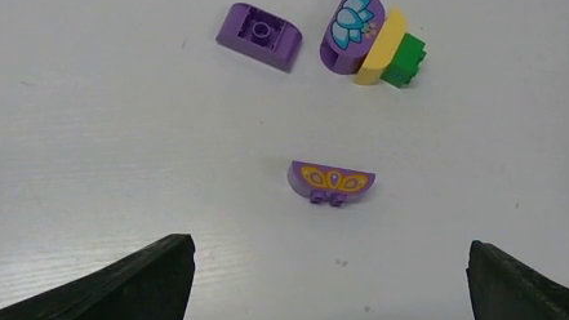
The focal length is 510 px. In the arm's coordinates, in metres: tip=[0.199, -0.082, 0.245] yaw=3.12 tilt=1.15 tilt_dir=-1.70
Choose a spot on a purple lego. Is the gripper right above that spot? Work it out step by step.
Purple lego: at (263, 36)
Going straight down, the gripper lands at: (261, 294)
Error right in the picture ≈ -0.011 m
Error up in the picture ≈ 0.195 m
Picture right, in the arm's axes = (cos(yaw), sin(yaw)) = (cos(3.12), sin(3.12)) = (-1.000, 0.022)
Picture up, in the arm's axes = (-sin(yaw), cos(yaw)) = (-0.022, -1.000)
Move = error right × picture right + error up × picture up = -0.011 × (-1.000, 0.022) + 0.195 × (-0.022, -1.000) = (0.007, -0.195) m
Goal = tip + move = (0.199, -0.082) + (0.007, -0.195) = (0.206, -0.277) m
Distance to move = √(0.007² + (-0.195)²) = 0.195 m
Lined up (within 0.02 m)? 0.195 ≥ 0.02, so no
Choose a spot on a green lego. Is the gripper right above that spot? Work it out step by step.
Green lego: at (404, 66)
Going straight down, the gripper lands at: (261, 294)
Error right in the picture ≈ 0.101 m
Error up in the picture ≈ 0.180 m
Picture right, in the arm's axes = (cos(yaw), sin(yaw)) = (cos(3.12), sin(3.12)) = (-1.000, 0.022)
Picture up, in the arm's axes = (-sin(yaw), cos(yaw)) = (-0.022, -1.000)
Move = error right × picture right + error up × picture up = 0.101 × (-1.000, 0.022) + 0.180 × (-0.022, -1.000) = (-0.105, -0.178) m
Goal = tip + move = (0.199, -0.082) + (-0.105, -0.178) = (0.094, -0.260) m
Distance to move = √((-0.105)² + (-0.178)²) = 0.207 m
Lined up (within 0.02 m)? 0.207 ≥ 0.02, so no
